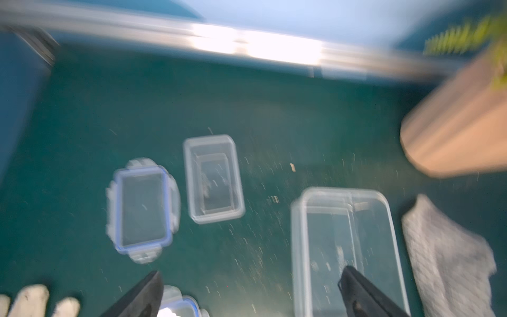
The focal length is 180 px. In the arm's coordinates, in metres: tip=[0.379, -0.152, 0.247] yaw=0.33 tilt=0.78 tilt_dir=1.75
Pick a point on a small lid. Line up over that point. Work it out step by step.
Small lid: pixel (143, 194)
Going straight down, the gripper lands at: (231, 243)
Error right in the image ≈ -0.160 m
Error up in the image ≈ 0.079 m
Image right, in the arm's axes = (cos(yaw), sin(yaw)) = (cos(0.33), sin(0.33)) = (0.946, 0.324)
Image up, in the arm's axes = (-sin(yaw), cos(yaw)) = (-0.324, 0.946)
Move = error right · image right + error up · image up = -0.160 · (0.946, 0.324) + 0.079 · (-0.324, 0.946) = (-0.177, 0.023) m
New position = tip + move = (0.379, -0.152) + (-0.177, 0.023) = (0.202, -0.129) m
Length of the move = √((-0.177)² + 0.023²) = 0.178 m
Already lined up (within 0.02 m)? 0.178 ≥ 0.02, so no
